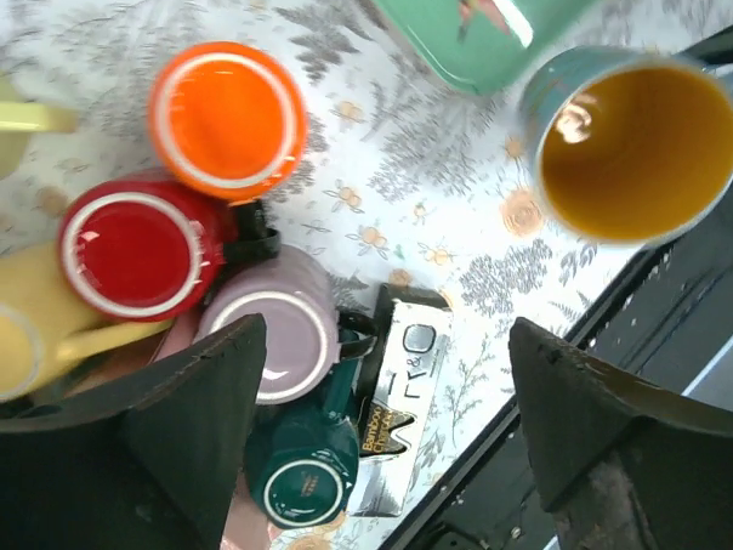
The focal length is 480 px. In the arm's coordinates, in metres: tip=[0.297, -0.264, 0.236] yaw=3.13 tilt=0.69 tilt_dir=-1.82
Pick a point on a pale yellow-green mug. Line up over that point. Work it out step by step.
Pale yellow-green mug: at (22, 119)
Spot straight below the gripper: (331, 231)
Offset right in the image: about -0.171 m
Offset up in the image: about 0.072 m
Image right, in the arm's axes = (cos(yaw), sin(yaw)) = (cos(3.13), sin(3.13)) = (-1.000, 0.012)
Image up, in the arm's axes = (-sin(yaw), cos(yaw)) = (-0.012, -1.000)
Move = offset right * image right + offset up * image up = -0.171 * (-1.000, 0.012) + 0.072 * (-0.012, -1.000) = (0.170, -0.074) m
New position = tip + move = (0.297, -0.264) + (0.170, -0.074) = (0.467, -0.338) m
Length of the move = sqrt(0.170^2 + (-0.074)^2) = 0.185 m
Lined up before the move (within 0.02 m)? 0.185 >= 0.02, so no
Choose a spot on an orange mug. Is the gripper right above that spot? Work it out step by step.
Orange mug: at (227, 122)
Spot straight below the gripper: (331, 231)
Offset right in the image: about -0.062 m
Offset up in the image: about 0.072 m
Image right, in the arm's axes = (cos(yaw), sin(yaw)) = (cos(3.13), sin(3.13)) = (-1.000, 0.012)
Image up, in the arm's axes = (-sin(yaw), cos(yaw)) = (-0.012, -1.000)
Move = offset right * image right + offset up * image up = -0.062 * (-1.000, 0.012) + 0.072 * (-0.012, -1.000) = (0.061, -0.073) m
New position = tip + move = (0.297, -0.264) + (0.061, -0.073) = (0.358, -0.337) m
Length of the move = sqrt(0.061^2 + (-0.073)^2) = 0.095 m
Lined up (within 0.02 m)? 0.095 >= 0.02, so no
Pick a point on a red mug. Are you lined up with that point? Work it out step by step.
Red mug: at (143, 241)
Spot straight below the gripper: (331, 231)
Offset right in the image: about -0.109 m
Offset up in the image: about 0.008 m, after correcting for the viewing angle (in raw pixels, the point is below the landing spot)
Image right, in the arm's axes = (cos(yaw), sin(yaw)) = (cos(3.13), sin(3.13)) = (-1.000, 0.012)
Image up, in the arm's axes = (-sin(yaw), cos(yaw)) = (-0.012, -1.000)
Move = offset right * image right + offset up * image up = -0.109 * (-1.000, 0.012) + 0.008 * (-0.012, -1.000) = (0.109, -0.009) m
New position = tip + move = (0.297, -0.264) + (0.109, -0.009) = (0.406, -0.273) m
Length of the move = sqrt(0.109^2 + (-0.009)^2) = 0.109 m
Lined up (within 0.02 m)? 0.109 >= 0.02, so no
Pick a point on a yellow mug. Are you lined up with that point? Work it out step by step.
Yellow mug: at (50, 330)
Spot straight below the gripper: (331, 231)
Offset right in the image: about -0.157 m
Offset up in the image: about -0.038 m
Image right, in the arm's axes = (cos(yaw), sin(yaw)) = (cos(3.13), sin(3.13)) = (-1.000, 0.012)
Image up, in the arm's axes = (-sin(yaw), cos(yaw)) = (-0.012, -1.000)
Move = offset right * image right + offset up * image up = -0.157 * (-1.000, 0.012) + (-0.038) * (-0.012, -1.000) = (0.157, 0.036) m
New position = tip + move = (0.297, -0.264) + (0.157, 0.036) = (0.454, -0.228) m
Length of the move = sqrt(0.157^2 + 0.036^2) = 0.161 m
Lined up (within 0.02 m)? 0.161 >= 0.02, so no
